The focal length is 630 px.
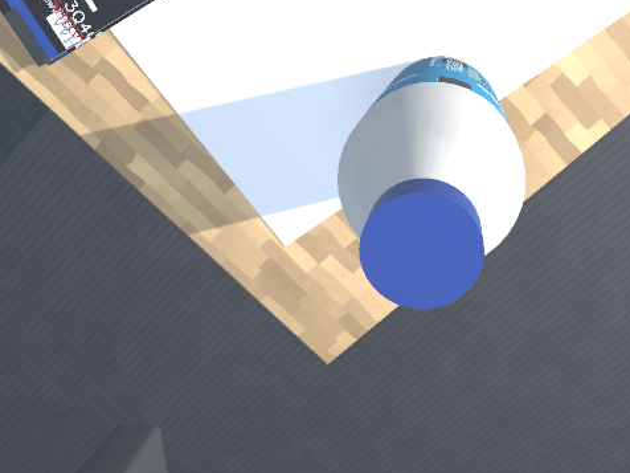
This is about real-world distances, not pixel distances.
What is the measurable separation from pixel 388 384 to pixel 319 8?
2.876ft

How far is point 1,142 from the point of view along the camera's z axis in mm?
1091

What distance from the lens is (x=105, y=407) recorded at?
1243mm

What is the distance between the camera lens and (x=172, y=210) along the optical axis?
15.11 inches

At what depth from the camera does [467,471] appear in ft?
3.721

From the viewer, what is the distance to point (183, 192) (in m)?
0.379

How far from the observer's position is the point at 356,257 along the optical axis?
1.214 feet

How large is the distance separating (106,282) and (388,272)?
3.489 ft

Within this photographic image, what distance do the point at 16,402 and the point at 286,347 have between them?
0.540 metres

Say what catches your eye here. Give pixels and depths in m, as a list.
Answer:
- bottle [430,216]: 0.144 m

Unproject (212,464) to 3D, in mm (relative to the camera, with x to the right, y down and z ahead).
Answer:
(-190, 433, 1243)

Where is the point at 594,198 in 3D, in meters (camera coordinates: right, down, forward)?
(0.431, -0.059, 0.913)

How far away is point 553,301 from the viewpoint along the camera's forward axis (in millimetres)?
985

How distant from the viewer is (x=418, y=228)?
0.476 feet
